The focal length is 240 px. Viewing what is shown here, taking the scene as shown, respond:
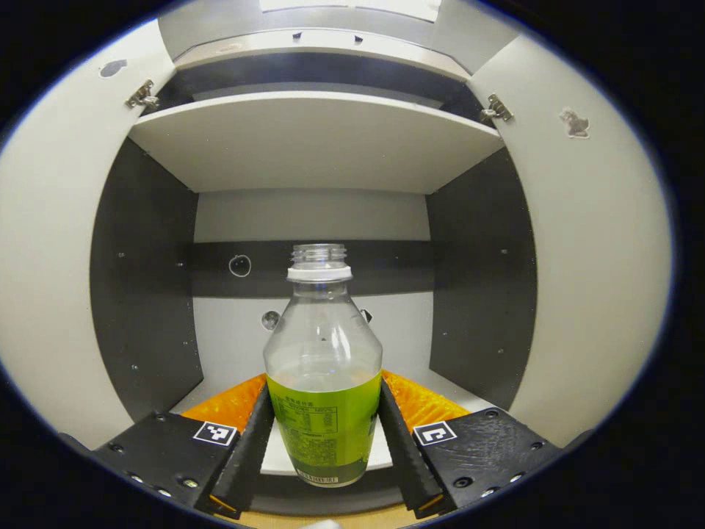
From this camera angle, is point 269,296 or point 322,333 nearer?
point 322,333

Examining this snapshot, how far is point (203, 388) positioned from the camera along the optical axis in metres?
0.327

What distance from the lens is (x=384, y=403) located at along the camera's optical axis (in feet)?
0.339

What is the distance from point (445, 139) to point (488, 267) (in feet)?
0.710

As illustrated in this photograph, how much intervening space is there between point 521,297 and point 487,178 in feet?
0.653

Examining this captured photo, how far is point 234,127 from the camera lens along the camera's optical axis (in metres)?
0.213

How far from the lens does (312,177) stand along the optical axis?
0.389 metres

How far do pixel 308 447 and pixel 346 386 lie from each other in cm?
5.6

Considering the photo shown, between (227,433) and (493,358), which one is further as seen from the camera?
(493,358)

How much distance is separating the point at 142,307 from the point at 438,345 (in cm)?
52.4

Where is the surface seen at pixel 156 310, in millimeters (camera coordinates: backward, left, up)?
(-248, 277, -74)

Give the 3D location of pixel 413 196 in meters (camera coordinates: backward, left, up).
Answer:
(-0.490, -0.136, 0.168)

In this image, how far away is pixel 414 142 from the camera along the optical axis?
0.281 metres

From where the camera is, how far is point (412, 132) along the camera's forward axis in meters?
0.257

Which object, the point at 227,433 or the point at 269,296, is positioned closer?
the point at 227,433

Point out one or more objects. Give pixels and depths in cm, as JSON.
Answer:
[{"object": "green label", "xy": [324, 431], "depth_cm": 8.7}, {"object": "open grey cabinet", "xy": [313, 139], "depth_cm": 26.9}]

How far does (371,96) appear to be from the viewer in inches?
7.93

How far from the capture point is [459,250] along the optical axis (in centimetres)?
38.9
